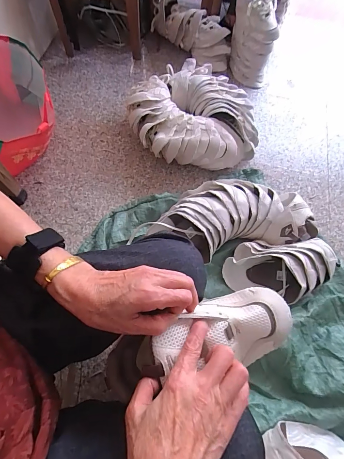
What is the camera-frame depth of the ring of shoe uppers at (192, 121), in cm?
88.5
